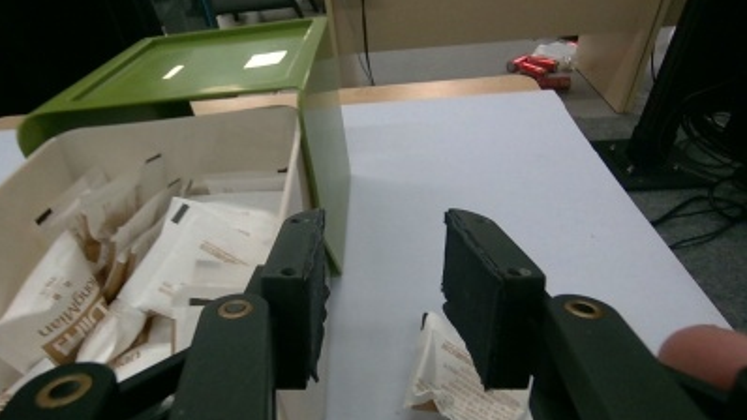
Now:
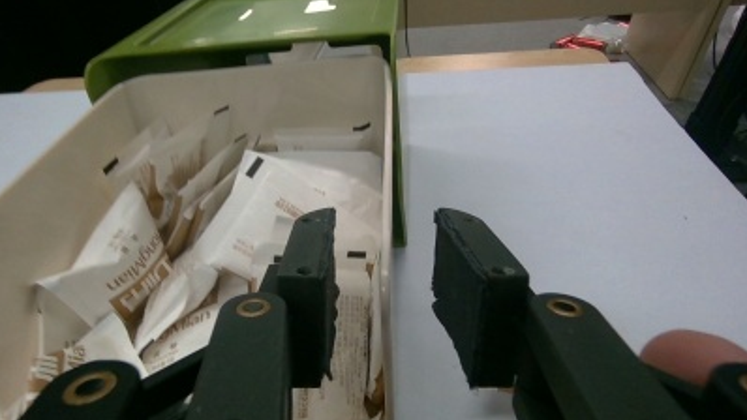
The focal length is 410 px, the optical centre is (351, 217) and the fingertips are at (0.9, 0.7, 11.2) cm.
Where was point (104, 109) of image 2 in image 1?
[38, 161]
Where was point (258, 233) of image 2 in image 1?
[181, 276]
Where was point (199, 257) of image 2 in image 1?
[127, 301]
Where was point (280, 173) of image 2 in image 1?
[205, 217]
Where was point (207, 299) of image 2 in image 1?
[138, 338]
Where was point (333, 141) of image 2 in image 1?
[259, 183]
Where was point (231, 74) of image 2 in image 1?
[162, 125]
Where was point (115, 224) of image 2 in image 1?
[48, 272]
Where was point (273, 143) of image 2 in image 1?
[204, 187]
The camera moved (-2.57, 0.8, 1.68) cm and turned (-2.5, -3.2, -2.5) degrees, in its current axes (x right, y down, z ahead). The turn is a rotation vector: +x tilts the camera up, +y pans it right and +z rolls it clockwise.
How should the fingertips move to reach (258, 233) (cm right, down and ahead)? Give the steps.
Same point in image 1: (181, 276)
Lens distortion: small
Without the rotation = (181, 276) rotated by (2.5, 3.2, 2.5) degrees = (206, 250)
Disparity in x = 206 - 258 = -52 px
Pixels from centre = 206 - 351 = -145 px
Depth = (focal length * move right - pixels from centre * move ahead) / disparity = (410 * (-2.57) - (-145) * 1.68) / (-52) = (-1053.7 - (-243.6)) / (-52) = -810.1 / (-52) = 15.6 cm
Right of the camera = (x - centre x) * depth / focal length = (258 - 351) * 15.6 / 410 = -3.5 cm
Down from the camera = (y - centre y) * depth / focal length = (233 - 217) * 15.6 / 410 = 0.6 cm
From the fingertips = (right, down, depth) - fingertips = (-3.5, 0.6, 15.6) - (0.9, 0.7, 11.2) = (-4.4, -0.1, 4.4) cm
Between the fingers? no
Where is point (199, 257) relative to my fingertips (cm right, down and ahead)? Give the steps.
Same point in image 1: (127, 301)
Lens distortion: small
Without the rotation = (127, 301) rotated by (2.5, 3.2, 2.5) degrees = (154, 271)
Disparity in x = 154 - 199 = -45 px
Pixels from centre = 154 - 351 = -197 px
Depth = (focal length * move right - pixels from centre * move ahead) / disparity = (410 * (-2.57) - (-197) * 1.68) / (-45) = (-1053.7 - (-330.96)) / (-45) = -722.74 / (-45) = 16.1 cm
Right of the camera = (x - centre x) * depth / focal length = (199 - 351) * 16.1 / 410 = -6.0 cm
Down from the camera = (y - centre y) * depth / focal length = (257 - 217) * 16.1 / 410 = 1.6 cm
From the fingertips = (right, down, depth) - fingertips = (-6.0, 1.6, 16.1) - (0.9, 0.7, 11.2) = (-6.9, 0.9, 4.9) cm
Between the fingers? no
